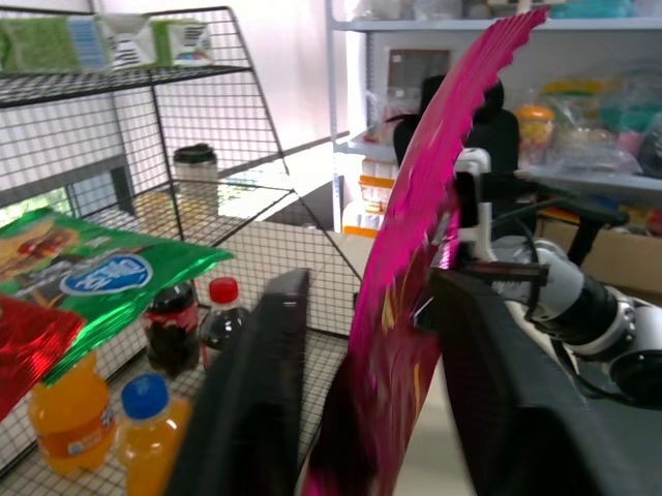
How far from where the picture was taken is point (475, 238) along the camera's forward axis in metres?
0.267

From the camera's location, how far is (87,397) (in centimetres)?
34.6

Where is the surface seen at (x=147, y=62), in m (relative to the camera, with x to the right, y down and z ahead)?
(-0.168, -0.172, 0.368)

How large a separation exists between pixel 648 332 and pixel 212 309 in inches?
15.06

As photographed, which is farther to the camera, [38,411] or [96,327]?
[38,411]

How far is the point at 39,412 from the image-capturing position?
0.337m

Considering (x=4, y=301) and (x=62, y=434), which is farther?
(x=62, y=434)

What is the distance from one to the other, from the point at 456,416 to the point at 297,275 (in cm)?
4.3

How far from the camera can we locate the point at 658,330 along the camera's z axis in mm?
335

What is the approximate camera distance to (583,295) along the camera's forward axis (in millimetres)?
334

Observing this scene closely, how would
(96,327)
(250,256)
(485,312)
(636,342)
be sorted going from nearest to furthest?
(485,312) < (96,327) < (636,342) < (250,256)

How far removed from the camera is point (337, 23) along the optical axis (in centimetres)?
134.5

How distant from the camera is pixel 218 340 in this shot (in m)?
0.387

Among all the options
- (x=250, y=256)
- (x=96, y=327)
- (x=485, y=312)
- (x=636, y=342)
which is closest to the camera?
(x=485, y=312)

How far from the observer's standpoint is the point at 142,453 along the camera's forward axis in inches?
11.05

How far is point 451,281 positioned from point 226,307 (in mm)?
325

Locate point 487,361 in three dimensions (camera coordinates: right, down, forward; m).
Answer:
(0.025, 0.018, 0.066)

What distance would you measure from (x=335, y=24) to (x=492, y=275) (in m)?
1.358

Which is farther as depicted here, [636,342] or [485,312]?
[636,342]

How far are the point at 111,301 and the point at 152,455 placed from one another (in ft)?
0.413

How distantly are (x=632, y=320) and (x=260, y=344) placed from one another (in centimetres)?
38.7

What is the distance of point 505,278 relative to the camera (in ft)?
0.771

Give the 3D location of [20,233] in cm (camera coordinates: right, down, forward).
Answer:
(-24.5, -1.3, 31.5)
